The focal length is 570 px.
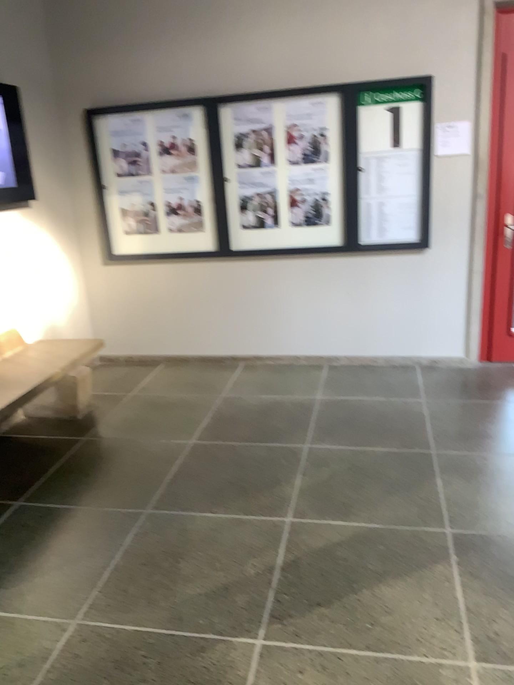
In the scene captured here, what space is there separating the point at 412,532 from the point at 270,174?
2.72 meters

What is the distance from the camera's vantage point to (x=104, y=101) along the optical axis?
4219mm

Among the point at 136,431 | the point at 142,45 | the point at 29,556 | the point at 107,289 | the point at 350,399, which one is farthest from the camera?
the point at 107,289

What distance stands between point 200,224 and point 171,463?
1991mm

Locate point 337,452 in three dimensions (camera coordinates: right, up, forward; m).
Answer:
(0.43, -0.61, 3.12)

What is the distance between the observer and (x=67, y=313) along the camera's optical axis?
14.9 feet

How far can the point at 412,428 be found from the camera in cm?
334

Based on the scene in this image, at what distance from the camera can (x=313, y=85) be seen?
3.91 meters

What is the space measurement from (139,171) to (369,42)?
1.85 metres

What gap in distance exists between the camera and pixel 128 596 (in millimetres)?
2164

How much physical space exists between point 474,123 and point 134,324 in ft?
9.63

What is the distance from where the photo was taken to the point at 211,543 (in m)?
2.44

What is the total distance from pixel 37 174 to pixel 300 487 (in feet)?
9.89

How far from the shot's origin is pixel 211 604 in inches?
82.6

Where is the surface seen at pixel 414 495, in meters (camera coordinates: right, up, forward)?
(0.74, -0.72, 2.69)

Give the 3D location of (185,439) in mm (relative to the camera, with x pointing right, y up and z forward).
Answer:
(-432, -580, 3377)

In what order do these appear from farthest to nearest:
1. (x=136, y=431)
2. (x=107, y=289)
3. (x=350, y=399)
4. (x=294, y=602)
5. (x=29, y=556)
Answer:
(x=107, y=289)
(x=350, y=399)
(x=136, y=431)
(x=29, y=556)
(x=294, y=602)

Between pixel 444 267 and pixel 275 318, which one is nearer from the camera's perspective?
pixel 444 267

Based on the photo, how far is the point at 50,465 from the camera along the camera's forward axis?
315 cm

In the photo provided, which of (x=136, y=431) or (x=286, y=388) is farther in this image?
(x=286, y=388)

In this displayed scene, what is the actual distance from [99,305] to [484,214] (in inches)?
119

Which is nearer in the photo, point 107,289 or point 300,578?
point 300,578

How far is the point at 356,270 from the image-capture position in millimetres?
4266
